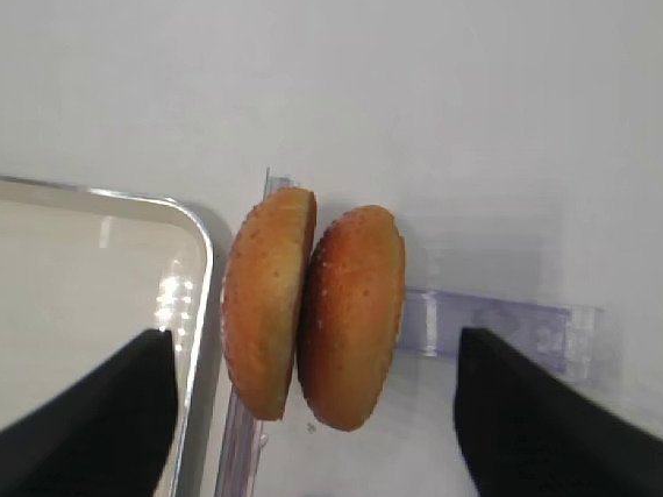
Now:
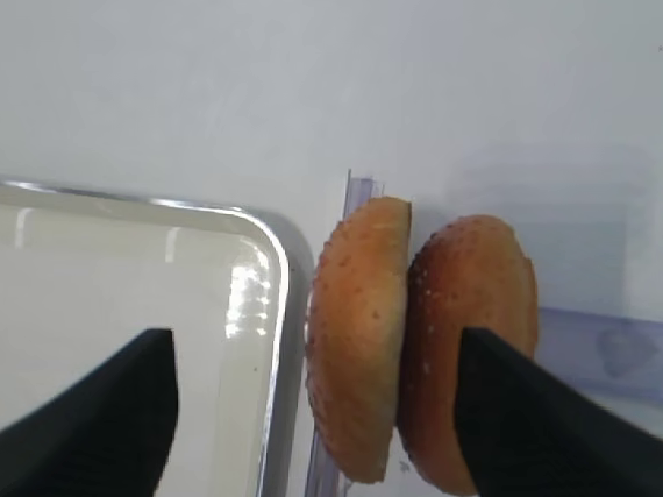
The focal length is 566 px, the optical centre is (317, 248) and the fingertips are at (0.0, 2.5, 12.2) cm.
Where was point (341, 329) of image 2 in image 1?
[249, 286]
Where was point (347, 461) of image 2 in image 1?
[252, 400]
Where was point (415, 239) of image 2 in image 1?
[320, 226]
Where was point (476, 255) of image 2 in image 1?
[361, 233]
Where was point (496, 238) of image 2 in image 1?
[378, 221]
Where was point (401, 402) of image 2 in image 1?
[299, 351]
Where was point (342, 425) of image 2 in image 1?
[247, 365]
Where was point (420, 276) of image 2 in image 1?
[320, 253]
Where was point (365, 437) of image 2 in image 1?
[266, 374]
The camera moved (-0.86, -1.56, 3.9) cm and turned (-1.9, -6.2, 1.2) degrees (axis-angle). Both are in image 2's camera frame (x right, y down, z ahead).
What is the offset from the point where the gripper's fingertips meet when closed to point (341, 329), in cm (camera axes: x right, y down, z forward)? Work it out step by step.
In image 1: (249, 286)
Lens distortion: small
Without the rotation = (249, 286) rotated by (1.9, 6.2, -1.2) degrees = (311, 268)
Disparity in y = 268 - 329 = -61 px
Pixels from centre = 268 - 248 = 20 px
Depth = (focal length · move down - pixels from centre · move ahead) / disparity = (566 · (-1.56) - 20 · 3.9) / (-61) = (-882.96 - 78) / (-61) = -960.96 / (-61) = 15.8 cm
Right of the camera = (x - centre x) · depth / focal length = (341 - 317) · 15.8 / 566 = 0.7 cm
Down from the camera = (y - centre y) · depth / focal length = (329 - 248) · 15.8 / 566 = 2.3 cm
From the fingertips = (right, down, depth) - fingertips = (0.7, 2.3, 15.8) - (0.0, 2.5, 12.2) = (0.7, -0.2, 3.6) cm
Between the fingers? no
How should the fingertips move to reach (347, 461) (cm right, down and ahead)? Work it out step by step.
In image 1: (252, 400)
Lens distortion: small
Without the rotation = (252, 400) rotated by (1.9, 6.2, -1.2) degrees = (317, 380)
Disparity in y = 380 - 461 = -81 px
Pixels from centre = 380 - 248 = 132 px
Depth = (focal length · move down - pixels from centre · move ahead) / disparity = (566 · (-1.56) - 132 · 3.9) / (-81) = (-882.96 - 514.8) / (-81) = -1397.76 / (-81) = 17.3 cm
Right of the camera = (x - centre x) · depth / focal length = (347 - 317) · 17.3 / 566 = 0.9 cm
Down from the camera = (y - centre y) · depth / focal length = (461 - 248) · 17.3 / 566 = 6.5 cm
From the fingertips = (right, down, depth) - fingertips = (0.9, 6.5, 17.3) - (0.0, 2.5, 12.2) = (0.9, 4.0, 5.1) cm
Between the fingers? no
